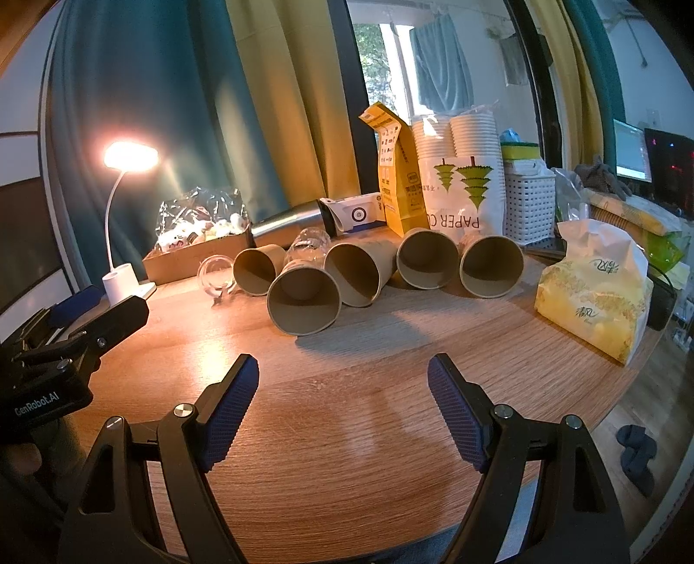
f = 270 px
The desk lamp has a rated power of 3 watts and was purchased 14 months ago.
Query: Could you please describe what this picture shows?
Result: A robotic gripper is positioned over a wooden table on which brown cardboard tubes, a lamp, stacked paper cups and various packages are arranged in front of curtains.
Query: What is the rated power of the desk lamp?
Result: The rated power of the desk lamp is 3 watts.
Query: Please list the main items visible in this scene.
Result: Cardboard tubes, lamp, curtains, paper cups, tissue pack, basket, gripper, wooden table
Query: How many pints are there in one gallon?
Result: There are eight pints in one gallon.
Query: The point at <296, 224>: less than 10 in from camera? (yes/no)
Result: No.
Query: Which is closer to where the photo was taken from, the smaller-looking cup near <256, 269> or the point at <324, 323>? Use a full sentence.
Result: In this photo, of the smaller-looking cup near <256, 269> and the point at <324, 323>, the one closer to the camera is the point at <324, 323>.
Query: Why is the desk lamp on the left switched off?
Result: The desk lamp on the left is in fact switched on.
